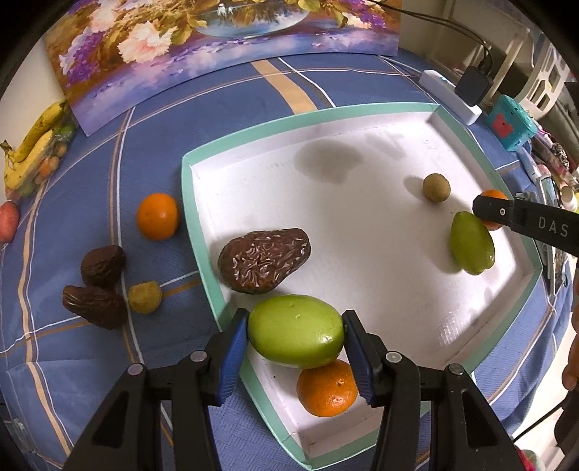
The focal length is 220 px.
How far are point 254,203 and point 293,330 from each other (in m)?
0.100

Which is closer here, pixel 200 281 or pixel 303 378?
pixel 303 378

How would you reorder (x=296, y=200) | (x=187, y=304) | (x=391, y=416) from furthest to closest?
(x=296, y=200) → (x=187, y=304) → (x=391, y=416)

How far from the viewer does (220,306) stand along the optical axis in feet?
0.384

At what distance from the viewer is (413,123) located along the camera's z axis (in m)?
0.200

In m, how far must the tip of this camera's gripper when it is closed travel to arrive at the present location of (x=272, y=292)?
0.020

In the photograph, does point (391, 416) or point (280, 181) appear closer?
point (391, 416)

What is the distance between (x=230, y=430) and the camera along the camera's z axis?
0.113 meters

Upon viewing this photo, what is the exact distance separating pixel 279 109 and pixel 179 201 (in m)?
0.134

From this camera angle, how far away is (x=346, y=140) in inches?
7.23

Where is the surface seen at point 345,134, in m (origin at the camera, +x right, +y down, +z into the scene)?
(0.050, -0.114, 0.186)

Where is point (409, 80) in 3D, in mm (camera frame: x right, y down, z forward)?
(194, -288, 245)

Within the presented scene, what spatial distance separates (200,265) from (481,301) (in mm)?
223

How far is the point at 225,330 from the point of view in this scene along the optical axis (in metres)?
0.094

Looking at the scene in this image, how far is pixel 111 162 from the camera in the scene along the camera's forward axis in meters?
0.176

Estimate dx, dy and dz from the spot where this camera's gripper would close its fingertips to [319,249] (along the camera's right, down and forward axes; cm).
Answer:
(1.8, -3.8, 2.1)

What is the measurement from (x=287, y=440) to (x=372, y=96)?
337 millimetres

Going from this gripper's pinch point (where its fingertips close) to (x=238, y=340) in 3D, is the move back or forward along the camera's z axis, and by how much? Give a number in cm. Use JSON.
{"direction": "back", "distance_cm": 3.7}

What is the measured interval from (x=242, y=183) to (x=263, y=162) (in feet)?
0.085

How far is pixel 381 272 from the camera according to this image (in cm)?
14.7

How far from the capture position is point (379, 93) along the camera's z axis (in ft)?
0.704

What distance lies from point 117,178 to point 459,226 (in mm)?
320

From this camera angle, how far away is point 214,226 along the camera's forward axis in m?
0.154

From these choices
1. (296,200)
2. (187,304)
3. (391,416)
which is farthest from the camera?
(296,200)

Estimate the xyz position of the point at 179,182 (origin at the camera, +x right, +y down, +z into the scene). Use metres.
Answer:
(-0.098, -0.063, 0.167)

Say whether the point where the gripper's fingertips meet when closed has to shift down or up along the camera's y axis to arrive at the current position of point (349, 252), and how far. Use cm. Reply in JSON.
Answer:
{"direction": "up", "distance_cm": 3.6}
